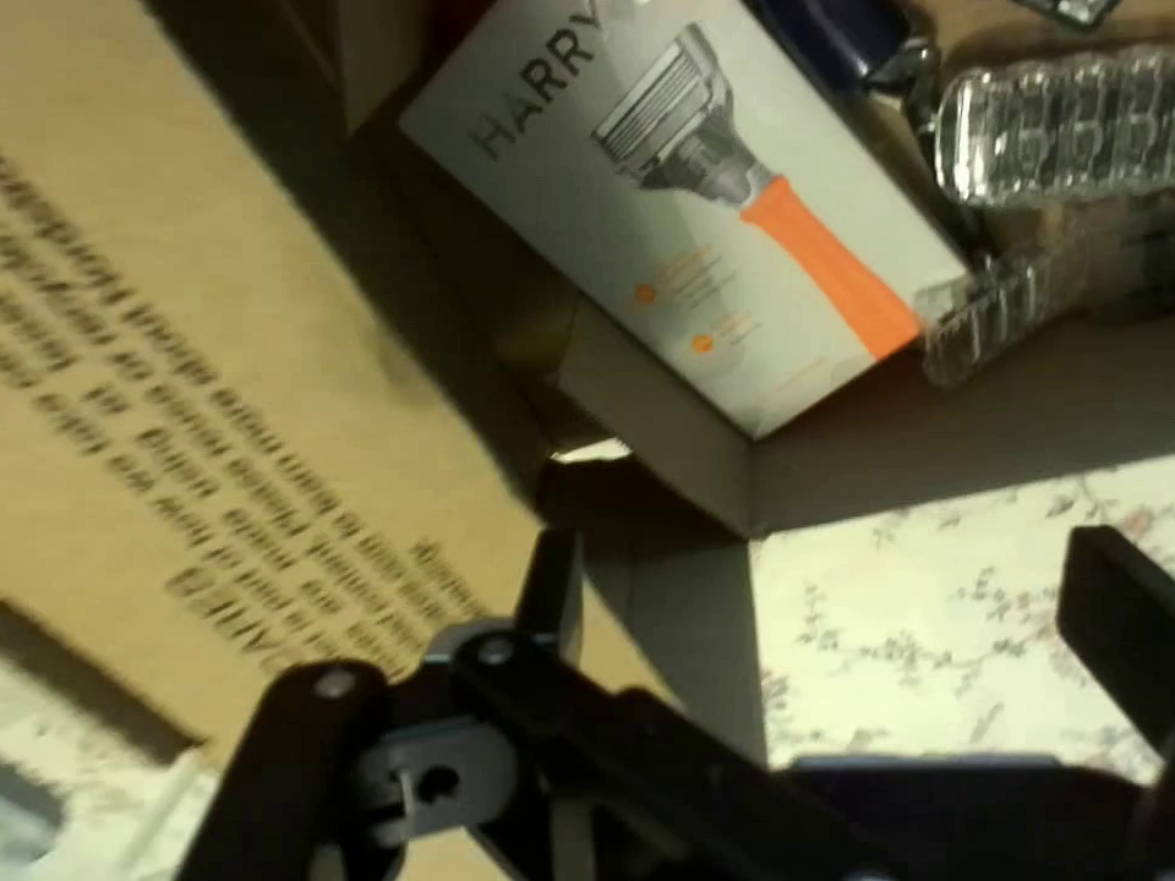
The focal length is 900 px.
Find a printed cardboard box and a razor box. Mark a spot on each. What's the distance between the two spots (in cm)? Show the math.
Printed cardboard box: at (151, 403), depth ≈ 14.8 cm
Razor box: at (655, 245), depth ≈ 33.3 cm
Gap across the image ≈ 10.6 cm
Depth gap = 33.3 − 14.8 = 18.5 cm
Total distance = √(gap across the image² + depth gap²) = √(10.6² + 18.5²) = 21.3 cm
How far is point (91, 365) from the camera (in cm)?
14.3
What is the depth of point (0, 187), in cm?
12.5
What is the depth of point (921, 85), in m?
0.311
